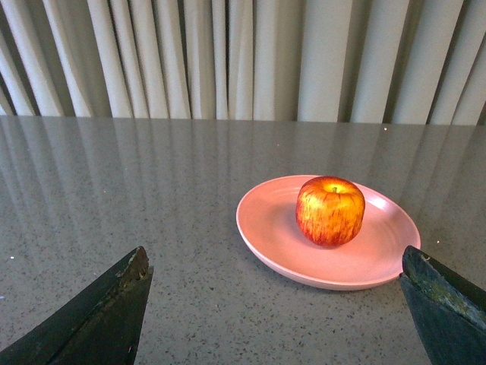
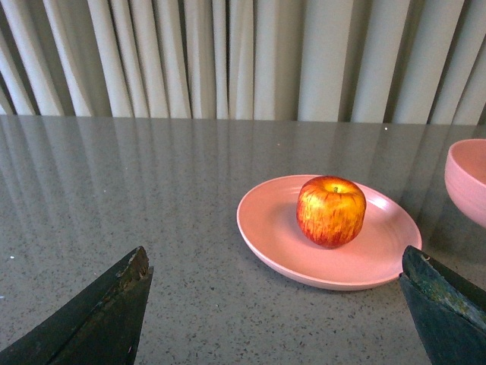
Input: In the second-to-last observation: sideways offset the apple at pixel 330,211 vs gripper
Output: Probably 0.076 m to the right.
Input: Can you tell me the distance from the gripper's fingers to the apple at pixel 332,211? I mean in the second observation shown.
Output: About 0.202 m.
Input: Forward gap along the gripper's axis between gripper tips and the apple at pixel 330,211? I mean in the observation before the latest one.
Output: I'd say 0.162 m.
